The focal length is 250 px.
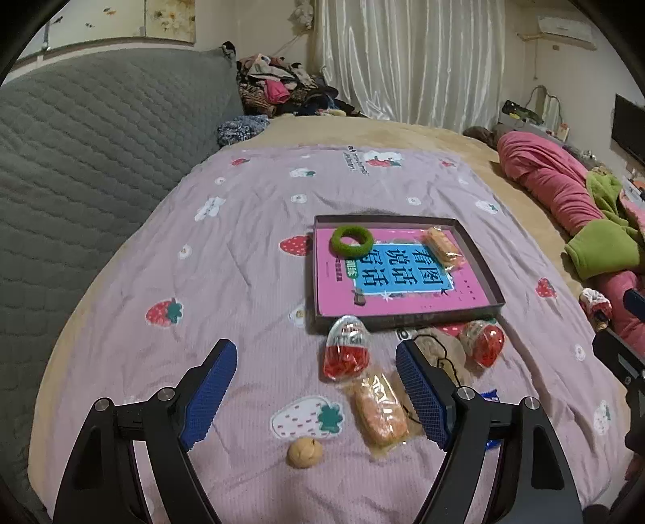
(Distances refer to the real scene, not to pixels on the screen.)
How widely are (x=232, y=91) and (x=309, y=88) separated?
24.43 inches

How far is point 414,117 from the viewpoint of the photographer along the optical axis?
211.0 centimetres

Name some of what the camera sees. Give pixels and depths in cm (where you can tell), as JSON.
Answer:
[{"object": "red-and-white egg-shaped capsule", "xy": [346, 354], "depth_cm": 26.5}, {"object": "small round walnut-like nut", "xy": [304, 452], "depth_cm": 20.1}, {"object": "shallow dark tray", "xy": [481, 265], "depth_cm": 38.6}, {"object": "strawberry-print sheet", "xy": [226, 250], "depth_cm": 43.7}, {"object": "green ring", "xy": [352, 240]}, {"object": "wrapped orange snack", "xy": [442, 247], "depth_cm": 40.8}]

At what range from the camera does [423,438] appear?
0.705 ft

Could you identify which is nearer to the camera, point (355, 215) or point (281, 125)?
point (355, 215)

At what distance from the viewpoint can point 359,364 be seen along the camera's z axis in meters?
0.265

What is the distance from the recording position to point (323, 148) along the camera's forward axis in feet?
2.655

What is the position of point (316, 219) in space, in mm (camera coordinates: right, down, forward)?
(-4, -108, 465)

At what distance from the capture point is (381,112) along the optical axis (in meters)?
1.996

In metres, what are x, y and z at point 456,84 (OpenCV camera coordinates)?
(1.509, -2.109, 1.805)

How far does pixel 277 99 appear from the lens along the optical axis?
4.375 feet

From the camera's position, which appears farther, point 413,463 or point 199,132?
point 199,132

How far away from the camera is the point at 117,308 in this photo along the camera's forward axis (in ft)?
1.045

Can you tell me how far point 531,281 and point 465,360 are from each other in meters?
0.309

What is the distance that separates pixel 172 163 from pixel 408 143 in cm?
98.2

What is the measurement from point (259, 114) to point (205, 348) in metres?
1.642

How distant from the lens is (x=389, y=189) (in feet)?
1.916

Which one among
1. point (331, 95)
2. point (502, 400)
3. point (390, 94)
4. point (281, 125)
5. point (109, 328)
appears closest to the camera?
point (502, 400)
